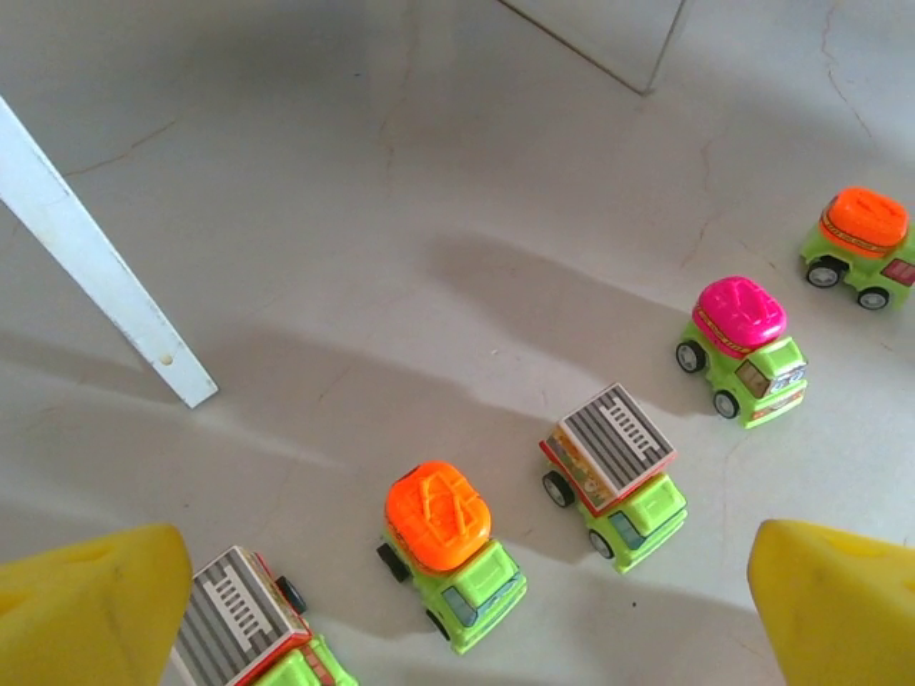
Question: If the items were listed from top to bottom as they appear in the image, would the orange-topped truck at (439, 543) come before the pink-topped truck at (735, 339)?
Answer: no

Question: Reading the objects left to right like words in a sentence, does the pink-topped truck at (735, 339) come before or after the orange-topped truck at (439, 543)?
Answer: after

Question: If a gradient fades the image to black at its bottom edge, which of the orange-topped truck at (439, 543) or the pink-topped truck at (735, 339) would be dimmed more?
Answer: the orange-topped truck

Question: Which side of the orange-topped truck at (439, 543) would I tap, right or left as seen in the image, to move it closer to the pink-topped truck at (735, 339)?
Answer: left

